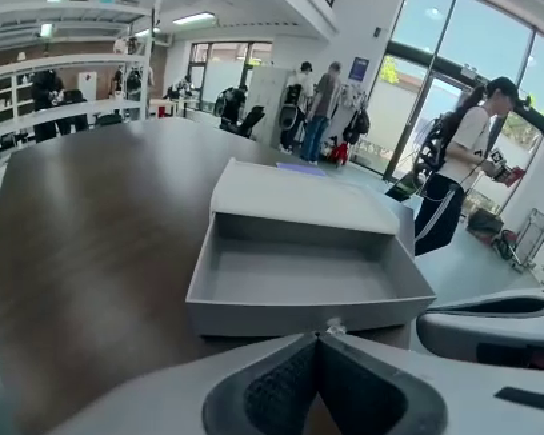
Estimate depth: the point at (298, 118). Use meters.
3.589 m.
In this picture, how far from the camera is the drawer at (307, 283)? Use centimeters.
It's 22.7 cm away.
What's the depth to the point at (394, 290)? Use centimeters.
That's 22.5 cm.
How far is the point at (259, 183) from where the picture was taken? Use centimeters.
The camera is 27.9 cm from the point at (259, 183).
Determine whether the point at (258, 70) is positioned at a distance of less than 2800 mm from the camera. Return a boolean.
false
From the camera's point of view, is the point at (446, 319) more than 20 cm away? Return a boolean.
false
